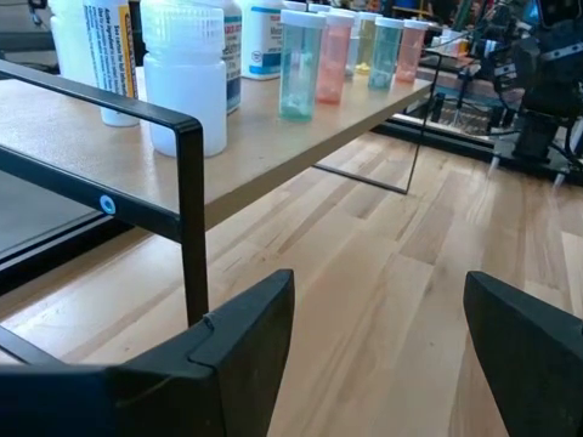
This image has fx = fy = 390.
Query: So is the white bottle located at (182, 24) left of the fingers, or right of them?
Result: left
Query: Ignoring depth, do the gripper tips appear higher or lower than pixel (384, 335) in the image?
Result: higher
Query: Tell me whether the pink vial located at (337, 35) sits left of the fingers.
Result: yes
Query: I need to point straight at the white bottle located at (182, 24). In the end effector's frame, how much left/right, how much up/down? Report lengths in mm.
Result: 75 to the left / 75 up
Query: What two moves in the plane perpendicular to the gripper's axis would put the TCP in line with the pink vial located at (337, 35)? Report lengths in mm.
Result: 21 to the left / 84 up
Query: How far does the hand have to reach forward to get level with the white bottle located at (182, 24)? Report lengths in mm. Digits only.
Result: 70
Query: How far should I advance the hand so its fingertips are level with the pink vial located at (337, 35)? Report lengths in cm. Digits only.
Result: 20.6
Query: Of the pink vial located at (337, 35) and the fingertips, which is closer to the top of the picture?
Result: the pink vial located at (337, 35)
